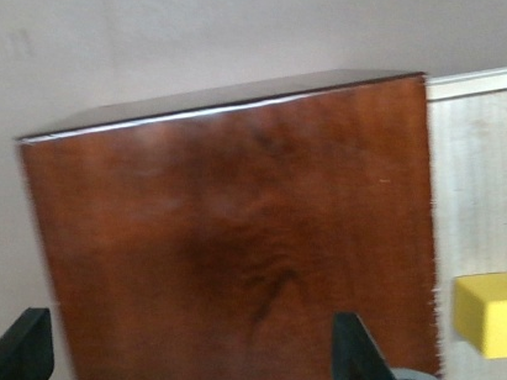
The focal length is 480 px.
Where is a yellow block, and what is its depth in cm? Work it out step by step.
Position in the image: (501, 315)
Edges: (500, 273), (500, 358)
Size in pixels = 358 − 273 = 85 px
Real size ≈ 6.9 cm
Distance = focal length × real size / size in pixels = 480 × 6.9 / 85 = 39.0 cm
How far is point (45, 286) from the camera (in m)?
0.547
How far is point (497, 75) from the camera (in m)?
0.353
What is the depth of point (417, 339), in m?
0.327
